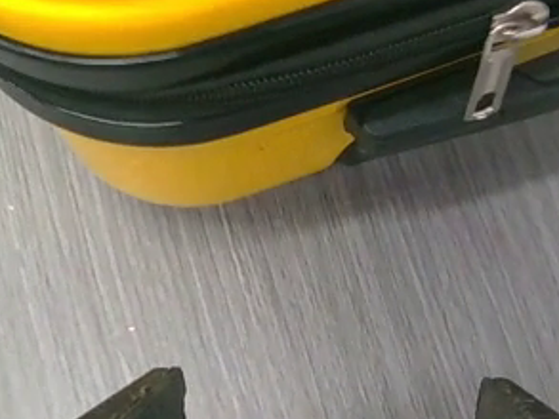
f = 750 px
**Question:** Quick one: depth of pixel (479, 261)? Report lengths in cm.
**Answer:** 29.1

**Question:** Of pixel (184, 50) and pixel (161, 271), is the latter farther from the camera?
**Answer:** Yes

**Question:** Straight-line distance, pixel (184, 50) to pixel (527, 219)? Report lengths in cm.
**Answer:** 18.2

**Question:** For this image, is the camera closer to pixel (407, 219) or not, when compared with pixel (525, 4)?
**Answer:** No

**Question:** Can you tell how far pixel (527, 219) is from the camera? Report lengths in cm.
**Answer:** 29.6

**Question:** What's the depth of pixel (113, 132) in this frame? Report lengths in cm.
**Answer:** 19.0

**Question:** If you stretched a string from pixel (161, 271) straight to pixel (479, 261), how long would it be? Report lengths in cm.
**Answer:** 12.5

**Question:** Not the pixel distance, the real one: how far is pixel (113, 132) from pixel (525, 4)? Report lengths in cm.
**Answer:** 10.5

